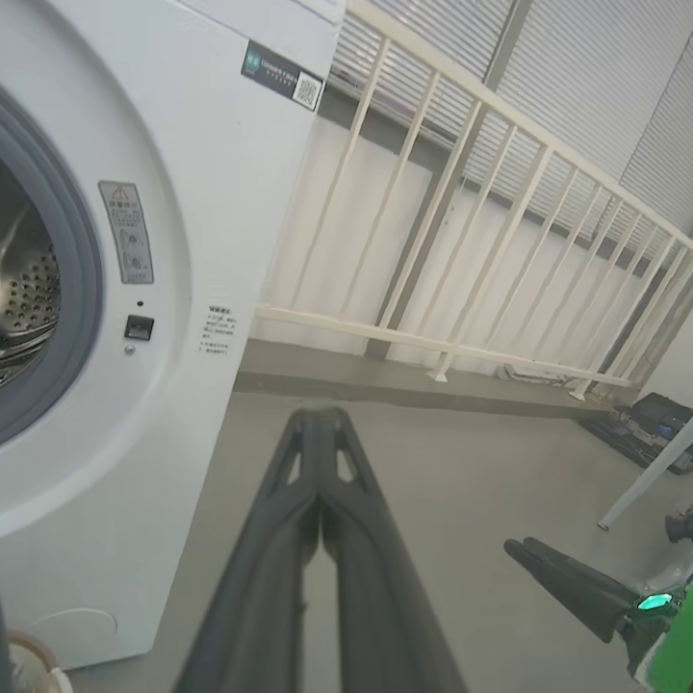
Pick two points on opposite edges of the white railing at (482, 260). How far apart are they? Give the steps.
Real span ≈ 86.6 cm
Endpoints: (440, 380), (532, 119)
Apparent span = √((532 - 440)² + (380 - 119)²) = 277 px
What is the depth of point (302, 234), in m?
1.349
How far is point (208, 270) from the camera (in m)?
0.390
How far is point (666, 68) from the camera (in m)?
1.712
